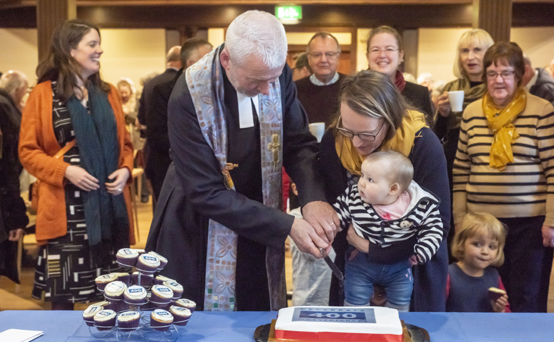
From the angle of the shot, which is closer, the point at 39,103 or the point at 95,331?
the point at 95,331

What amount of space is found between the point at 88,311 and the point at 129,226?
188 centimetres

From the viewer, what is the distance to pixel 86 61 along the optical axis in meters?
3.03

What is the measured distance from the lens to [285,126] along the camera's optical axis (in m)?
2.10

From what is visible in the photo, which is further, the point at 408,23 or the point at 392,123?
the point at 408,23

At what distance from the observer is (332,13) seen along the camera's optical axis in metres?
10.5

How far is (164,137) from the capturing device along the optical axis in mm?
3943

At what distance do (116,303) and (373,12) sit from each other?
32.3 ft

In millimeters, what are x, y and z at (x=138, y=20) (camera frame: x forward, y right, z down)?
(10812, -2630, -2866)

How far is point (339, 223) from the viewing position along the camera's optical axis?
1.83 meters

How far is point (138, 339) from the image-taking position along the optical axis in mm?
1471

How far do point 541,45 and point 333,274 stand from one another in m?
10.5

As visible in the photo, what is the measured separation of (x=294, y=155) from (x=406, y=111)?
48 centimetres

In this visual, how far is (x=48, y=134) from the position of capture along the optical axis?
9.71 feet

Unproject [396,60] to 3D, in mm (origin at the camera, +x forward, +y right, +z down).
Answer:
(3287, 690, -639)

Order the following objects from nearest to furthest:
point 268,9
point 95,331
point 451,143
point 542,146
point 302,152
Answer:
point 95,331 < point 302,152 < point 542,146 < point 451,143 < point 268,9

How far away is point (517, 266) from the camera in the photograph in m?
3.00

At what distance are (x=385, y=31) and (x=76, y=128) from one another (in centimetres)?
181

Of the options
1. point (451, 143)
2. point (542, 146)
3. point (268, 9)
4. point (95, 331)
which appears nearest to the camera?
point (95, 331)

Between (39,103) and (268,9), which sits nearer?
(39,103)

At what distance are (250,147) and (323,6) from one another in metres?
9.00

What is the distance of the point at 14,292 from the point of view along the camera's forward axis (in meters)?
4.45

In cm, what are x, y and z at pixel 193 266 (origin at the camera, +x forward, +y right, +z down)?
(204, -30, 34)
